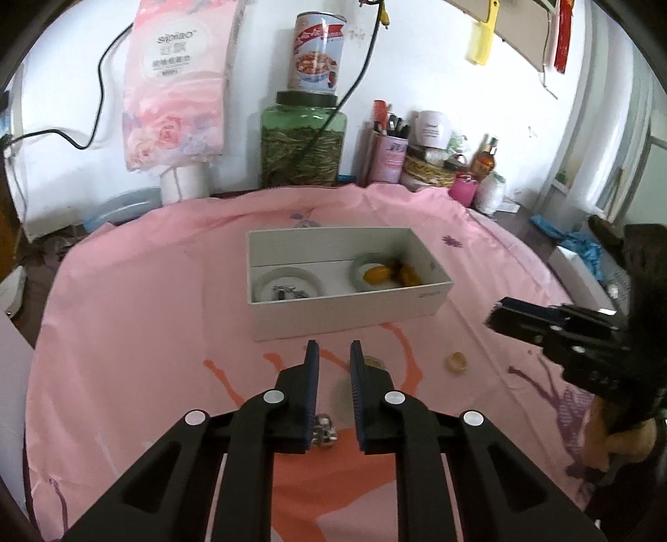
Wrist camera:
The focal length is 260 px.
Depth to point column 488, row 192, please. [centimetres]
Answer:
around 46.3 centimetres
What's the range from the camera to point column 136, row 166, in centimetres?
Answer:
around 20.8 centimetres
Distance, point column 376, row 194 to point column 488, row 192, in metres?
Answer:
around 0.282 metres
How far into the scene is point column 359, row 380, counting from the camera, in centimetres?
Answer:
around 8.9 centimetres
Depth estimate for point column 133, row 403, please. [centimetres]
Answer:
around 13.6 centimetres
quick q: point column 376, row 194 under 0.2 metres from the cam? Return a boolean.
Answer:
false
